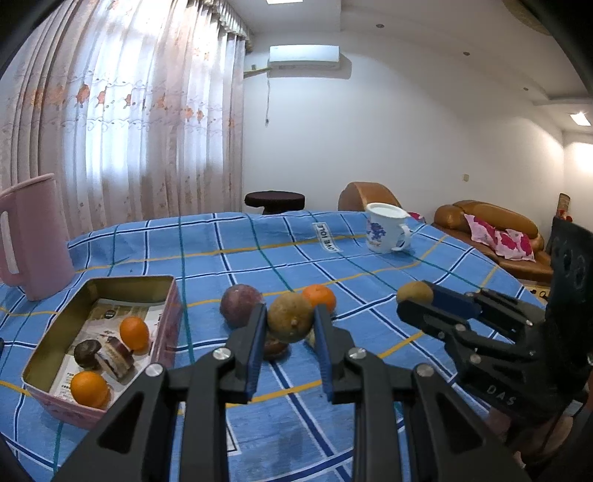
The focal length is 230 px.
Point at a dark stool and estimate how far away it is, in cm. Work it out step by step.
Pixel: (274, 198)
Opposite edges: (244, 202), (304, 202)
Size in pixels = 304 - 244 = 60 px
Real size ≈ 59.0 cm
Distance = focal length · real size / size in pixels = 230 · 59.0 / 60 = 226.2 cm
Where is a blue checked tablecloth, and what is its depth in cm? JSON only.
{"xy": [230, 260], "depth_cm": 41.6}
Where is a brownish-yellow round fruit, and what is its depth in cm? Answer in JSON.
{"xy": [291, 323], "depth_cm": 10.9}
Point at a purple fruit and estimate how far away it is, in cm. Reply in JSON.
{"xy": [241, 304], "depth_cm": 23.7}
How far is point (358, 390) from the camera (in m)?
0.065
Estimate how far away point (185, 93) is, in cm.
124.2
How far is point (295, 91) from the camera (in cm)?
214.6
